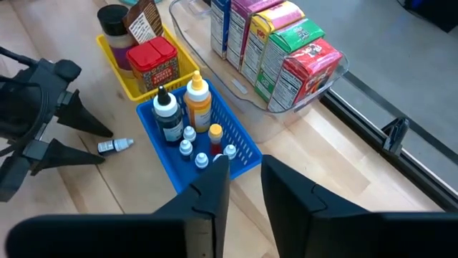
The answer for where the brown packet is vertically in the image relative to the orange-tipped bottle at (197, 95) is up.
Considering only the image's vertical axis, the way the blue basket at (182, 170) lies from the brown packet is down.
In this shot, the vertical image direction of the blue basket at (182, 170) with respect to the yellow tray at (188, 67) is down.
